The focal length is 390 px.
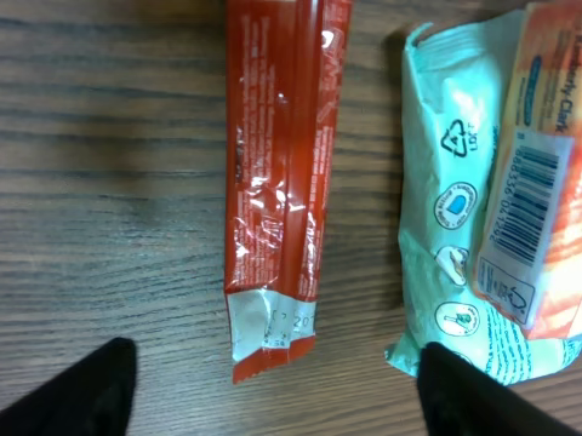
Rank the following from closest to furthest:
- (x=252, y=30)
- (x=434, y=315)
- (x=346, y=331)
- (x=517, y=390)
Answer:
(x=252, y=30), (x=434, y=315), (x=346, y=331), (x=517, y=390)

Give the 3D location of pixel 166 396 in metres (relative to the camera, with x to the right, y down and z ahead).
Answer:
(-0.048, 0.069, 0.151)

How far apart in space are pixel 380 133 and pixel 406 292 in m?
0.051

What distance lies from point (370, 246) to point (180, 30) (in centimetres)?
8.8

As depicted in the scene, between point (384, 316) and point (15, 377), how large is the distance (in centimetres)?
13.4

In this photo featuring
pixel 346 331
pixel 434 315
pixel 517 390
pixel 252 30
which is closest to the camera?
pixel 252 30

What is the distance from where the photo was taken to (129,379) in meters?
0.092

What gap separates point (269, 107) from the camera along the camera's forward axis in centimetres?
9.3

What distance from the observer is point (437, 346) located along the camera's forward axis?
3.46 inches

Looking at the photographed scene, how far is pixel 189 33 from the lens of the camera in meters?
0.092

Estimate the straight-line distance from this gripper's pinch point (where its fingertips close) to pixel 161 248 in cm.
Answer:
5.0

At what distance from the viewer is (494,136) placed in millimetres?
97

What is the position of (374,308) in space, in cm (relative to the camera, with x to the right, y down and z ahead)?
(3.2, 3.4, 15.1)

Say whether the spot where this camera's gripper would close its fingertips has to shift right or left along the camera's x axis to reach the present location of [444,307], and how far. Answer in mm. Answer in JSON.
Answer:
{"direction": "right", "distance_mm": 47}

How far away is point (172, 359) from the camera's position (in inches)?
5.58

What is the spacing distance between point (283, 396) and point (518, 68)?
5.68 inches

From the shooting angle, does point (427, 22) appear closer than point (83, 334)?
Yes

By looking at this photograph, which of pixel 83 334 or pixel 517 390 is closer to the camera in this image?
pixel 83 334

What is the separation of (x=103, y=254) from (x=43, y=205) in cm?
2.2

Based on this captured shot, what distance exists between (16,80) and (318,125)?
7.2 cm

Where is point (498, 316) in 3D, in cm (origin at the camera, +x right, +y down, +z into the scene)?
(6.1, 2.9, 11.7)

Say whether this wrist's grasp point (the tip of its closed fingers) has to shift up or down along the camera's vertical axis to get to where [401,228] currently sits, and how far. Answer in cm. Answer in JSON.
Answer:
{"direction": "up", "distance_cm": 3.1}

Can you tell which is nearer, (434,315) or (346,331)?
(434,315)

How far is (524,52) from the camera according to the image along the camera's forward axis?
87mm

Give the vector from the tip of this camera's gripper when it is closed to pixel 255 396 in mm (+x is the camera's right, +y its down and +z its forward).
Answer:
(-12, 39, 67)

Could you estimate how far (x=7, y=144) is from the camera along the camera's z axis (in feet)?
0.311

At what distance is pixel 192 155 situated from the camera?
0.106 meters
